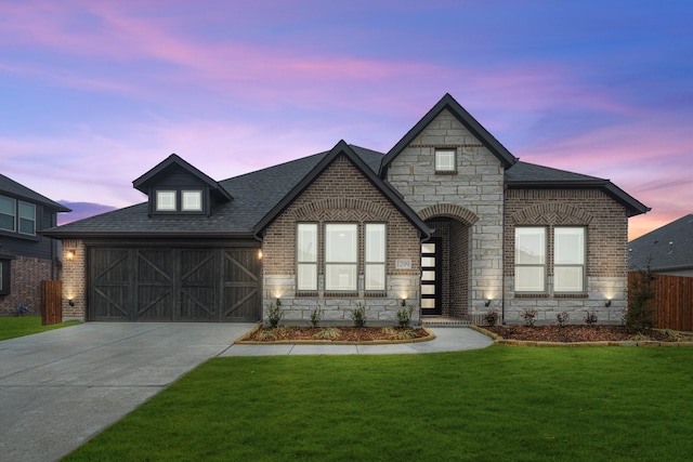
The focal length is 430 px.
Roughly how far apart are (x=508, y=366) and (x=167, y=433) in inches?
260

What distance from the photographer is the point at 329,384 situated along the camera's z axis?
7312mm

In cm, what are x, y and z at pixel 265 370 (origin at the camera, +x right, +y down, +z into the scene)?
(-158, 273, 834)

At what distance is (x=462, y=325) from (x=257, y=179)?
12.1m

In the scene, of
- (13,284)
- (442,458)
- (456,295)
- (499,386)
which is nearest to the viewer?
(442,458)

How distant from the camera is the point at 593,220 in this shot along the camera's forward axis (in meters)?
14.9

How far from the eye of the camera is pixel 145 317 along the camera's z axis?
1600 centimetres

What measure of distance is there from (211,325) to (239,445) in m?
11.1

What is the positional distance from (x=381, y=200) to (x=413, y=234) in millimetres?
1512

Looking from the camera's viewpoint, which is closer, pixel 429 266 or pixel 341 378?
pixel 341 378

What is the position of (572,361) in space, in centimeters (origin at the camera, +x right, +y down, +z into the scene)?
(493, 286, 931)

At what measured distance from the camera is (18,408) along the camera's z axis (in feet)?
20.6

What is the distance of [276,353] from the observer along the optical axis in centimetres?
1012

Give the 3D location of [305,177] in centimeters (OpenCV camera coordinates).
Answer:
(-133, -173, 1392)

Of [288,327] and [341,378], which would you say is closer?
[341,378]

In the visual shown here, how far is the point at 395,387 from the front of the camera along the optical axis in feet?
23.4

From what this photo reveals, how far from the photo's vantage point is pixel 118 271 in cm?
1617

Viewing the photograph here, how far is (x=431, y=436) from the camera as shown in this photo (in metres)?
5.09

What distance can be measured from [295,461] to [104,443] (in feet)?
7.65

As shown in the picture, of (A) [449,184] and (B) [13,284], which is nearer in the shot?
(A) [449,184]

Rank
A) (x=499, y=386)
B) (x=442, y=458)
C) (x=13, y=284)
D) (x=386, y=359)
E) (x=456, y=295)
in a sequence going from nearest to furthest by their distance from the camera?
1. (x=442, y=458)
2. (x=499, y=386)
3. (x=386, y=359)
4. (x=456, y=295)
5. (x=13, y=284)

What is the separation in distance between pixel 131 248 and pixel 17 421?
1121 centimetres

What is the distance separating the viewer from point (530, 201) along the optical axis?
15031 mm
